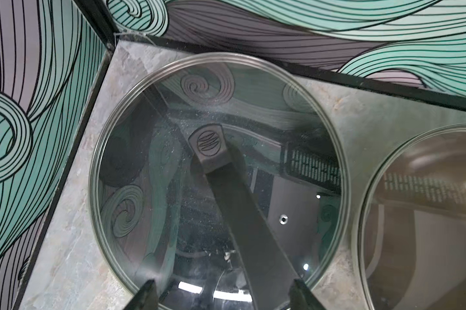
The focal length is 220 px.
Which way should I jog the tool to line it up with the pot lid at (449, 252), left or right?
right
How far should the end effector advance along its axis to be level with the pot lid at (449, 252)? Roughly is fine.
6in
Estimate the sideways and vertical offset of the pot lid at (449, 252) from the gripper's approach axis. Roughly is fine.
13in to the right, 6in down
